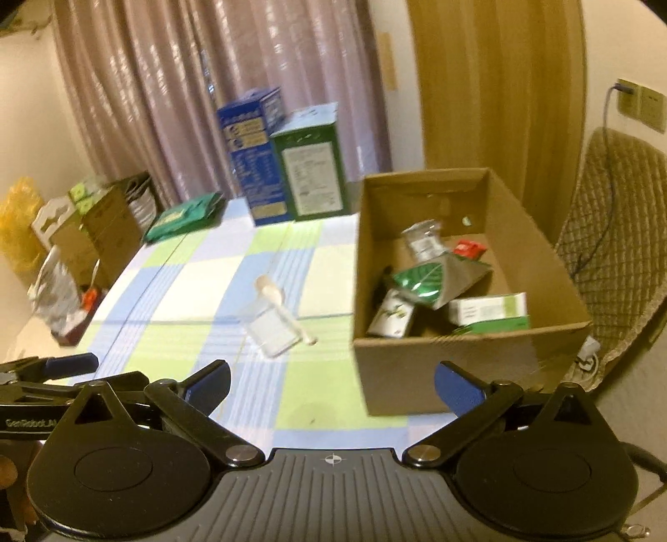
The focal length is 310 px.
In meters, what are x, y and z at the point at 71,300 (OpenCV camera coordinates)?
(-1.088, 0.052, 0.974)

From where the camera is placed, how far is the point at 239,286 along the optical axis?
535 millimetres

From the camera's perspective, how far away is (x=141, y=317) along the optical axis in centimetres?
52.2

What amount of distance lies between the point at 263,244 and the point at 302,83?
3.566 feet

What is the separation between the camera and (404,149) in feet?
3.371

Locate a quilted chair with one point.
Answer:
(617, 233)

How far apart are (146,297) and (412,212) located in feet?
1.779

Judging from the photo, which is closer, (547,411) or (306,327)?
(547,411)

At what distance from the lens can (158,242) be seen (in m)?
0.736

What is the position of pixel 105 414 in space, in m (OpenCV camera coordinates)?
(-0.060, 0.033, 0.061)

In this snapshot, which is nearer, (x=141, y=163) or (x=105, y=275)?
(x=105, y=275)

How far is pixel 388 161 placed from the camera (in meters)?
1.484

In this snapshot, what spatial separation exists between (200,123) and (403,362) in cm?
163.6

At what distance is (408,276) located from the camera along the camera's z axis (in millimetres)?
356

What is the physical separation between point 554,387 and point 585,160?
66.9 centimetres

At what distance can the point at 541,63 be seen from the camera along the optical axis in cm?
49.1

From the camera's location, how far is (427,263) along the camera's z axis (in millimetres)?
362

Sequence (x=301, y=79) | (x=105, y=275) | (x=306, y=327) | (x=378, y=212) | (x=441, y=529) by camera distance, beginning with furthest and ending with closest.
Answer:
(x=301, y=79)
(x=105, y=275)
(x=378, y=212)
(x=306, y=327)
(x=441, y=529)
